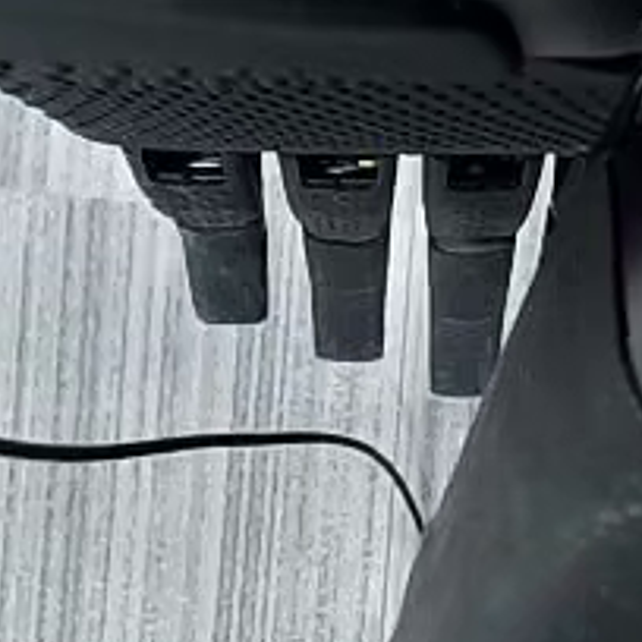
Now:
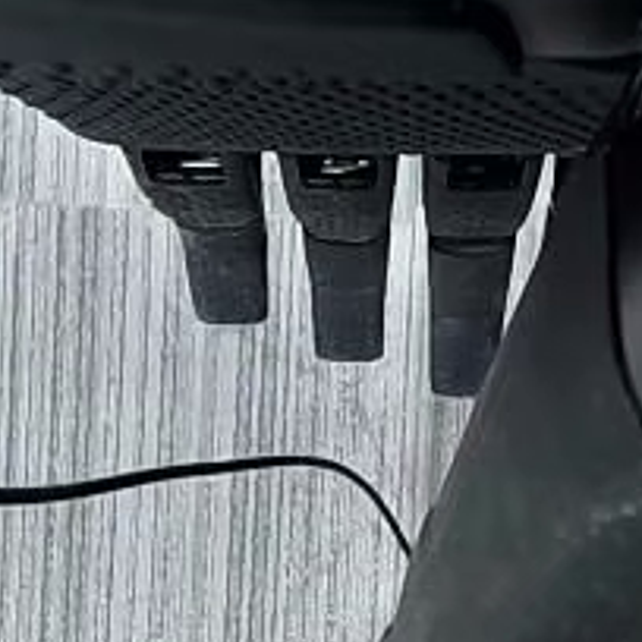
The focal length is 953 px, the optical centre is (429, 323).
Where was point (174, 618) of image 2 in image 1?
[167, 605]
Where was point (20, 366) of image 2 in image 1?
[27, 353]
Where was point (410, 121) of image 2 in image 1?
on the gripper
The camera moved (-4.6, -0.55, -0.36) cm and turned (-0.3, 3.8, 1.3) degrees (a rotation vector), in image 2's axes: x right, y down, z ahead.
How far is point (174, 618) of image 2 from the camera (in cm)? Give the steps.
Same point in image 1: (167, 605)
Lens distortion: small
With the camera's turn undone = (167, 605) rotated by (0.3, -3.8, -1.3) degrees = (105, 612)
Parallax in x = 105 - 174 = -69 px
Pixels from centre = 105 - 429 = -324 px
Depth = (focal length * move right - pixels from centre * move ahead) / parallax = (953 * (-4.6) - (-324) * (-0.36)) / (-69) = (-4383.8 - 116.64) / (-69) = -4500.44 / (-69) = 65.2 cm
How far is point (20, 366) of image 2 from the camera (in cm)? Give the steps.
Same point in image 1: (27, 353)
Lens distortion: small
With the camera's turn undone = (27, 353) rotated by (0.3, -3.8, -1.3) degrees = (-49, 359)
Parallax in x = -49 - 20 = -69 px
Pixels from centre = -49 - 429 = -478 px
Depth = (focal length * move right - pixels from centre * move ahead) / parallax = (953 * (-4.6) - (-478) * (-0.36)) / (-69) = (-4383.8 - 172.08) / (-69) = -4555.88 / (-69) = 66.0 cm
